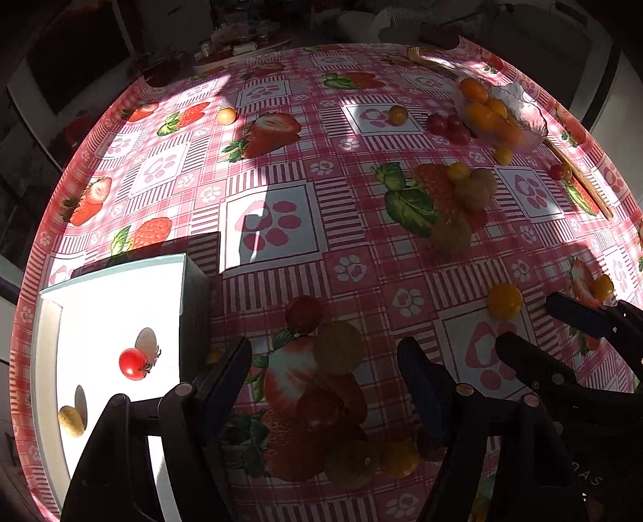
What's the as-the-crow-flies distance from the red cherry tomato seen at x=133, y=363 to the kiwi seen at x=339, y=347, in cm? 12.3 cm
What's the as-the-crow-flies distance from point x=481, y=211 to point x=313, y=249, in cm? 13.4 cm
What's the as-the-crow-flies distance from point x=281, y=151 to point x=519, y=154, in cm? 26.8 cm
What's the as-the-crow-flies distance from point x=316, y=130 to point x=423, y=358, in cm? 21.8 cm
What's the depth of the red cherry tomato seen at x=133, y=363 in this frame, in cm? 11.0 cm
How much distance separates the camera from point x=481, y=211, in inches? 6.4 in
